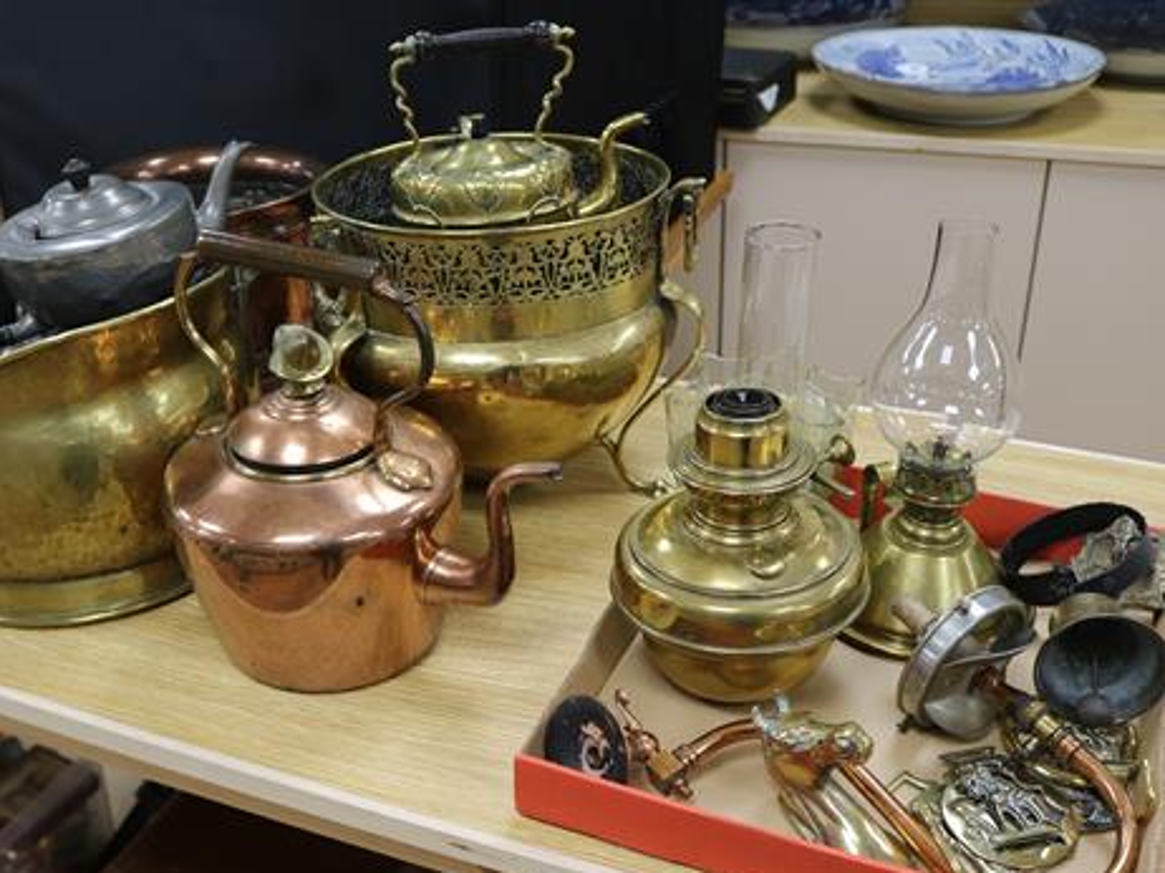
Give me the depth of the pewter teapot near x=74, y=256.
Answer:
~1.31 meters.
What's the range from the camera to the copper kettle lid near x=303, y=415?
Answer:
~1.27 meters.
Find the distance between the brass oil lamp near x=936, y=442 and the camera.
Answer:
~1.36 meters.
Estimate the distance that separates the pewter teapot near x=74, y=256 and the spot at x=1060, y=664.
Answer:
~0.71 meters.
From this vantage point, how far off is the copper kettle near x=329, y=505?
Answer:
~1.24 meters.
Say the depth of the spot at x=513, y=798.
Answer:
~1.22 meters.
